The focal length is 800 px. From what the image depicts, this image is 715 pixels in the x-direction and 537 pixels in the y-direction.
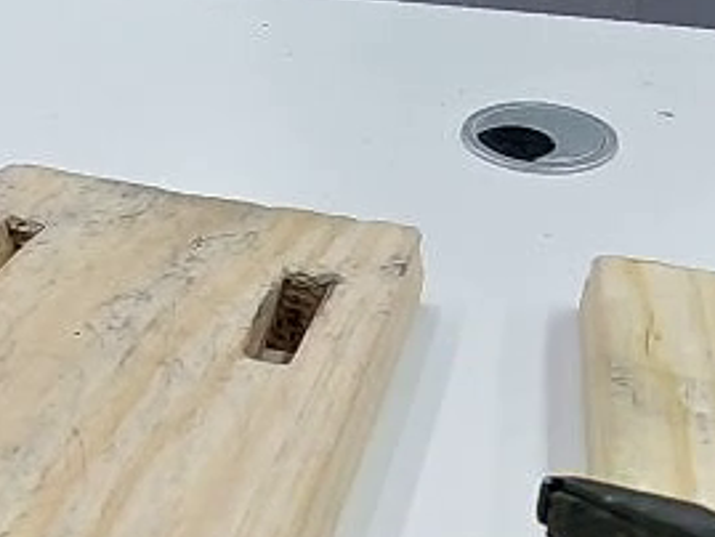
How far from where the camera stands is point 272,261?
0.741 feet

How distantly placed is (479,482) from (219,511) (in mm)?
72

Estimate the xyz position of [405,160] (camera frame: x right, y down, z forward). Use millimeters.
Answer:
(17, -39, 332)

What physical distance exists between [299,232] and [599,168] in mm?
141

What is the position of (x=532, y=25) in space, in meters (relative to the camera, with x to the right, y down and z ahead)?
(0.083, -0.114, 0.443)

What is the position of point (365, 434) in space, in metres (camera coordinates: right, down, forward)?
(0.002, 0.040, 0.195)

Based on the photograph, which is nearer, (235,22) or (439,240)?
(439,240)

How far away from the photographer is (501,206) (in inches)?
12.03

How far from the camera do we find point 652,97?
38.1cm

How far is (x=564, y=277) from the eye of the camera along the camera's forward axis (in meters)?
0.270

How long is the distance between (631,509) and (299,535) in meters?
0.084

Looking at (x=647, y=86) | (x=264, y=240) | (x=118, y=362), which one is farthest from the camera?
(x=647, y=86)

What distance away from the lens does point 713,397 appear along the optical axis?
19.5 centimetres

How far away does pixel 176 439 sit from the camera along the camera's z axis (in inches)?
6.61

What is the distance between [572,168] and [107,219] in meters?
0.177

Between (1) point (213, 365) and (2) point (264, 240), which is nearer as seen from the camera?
(1) point (213, 365)

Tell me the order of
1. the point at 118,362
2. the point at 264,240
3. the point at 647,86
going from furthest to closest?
the point at 647,86 > the point at 264,240 > the point at 118,362

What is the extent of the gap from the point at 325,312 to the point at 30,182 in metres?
0.113

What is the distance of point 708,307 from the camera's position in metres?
0.225

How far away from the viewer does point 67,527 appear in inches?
5.74

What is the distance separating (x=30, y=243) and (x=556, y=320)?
15.5cm

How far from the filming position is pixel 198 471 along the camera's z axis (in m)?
0.160

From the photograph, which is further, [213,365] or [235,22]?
[235,22]
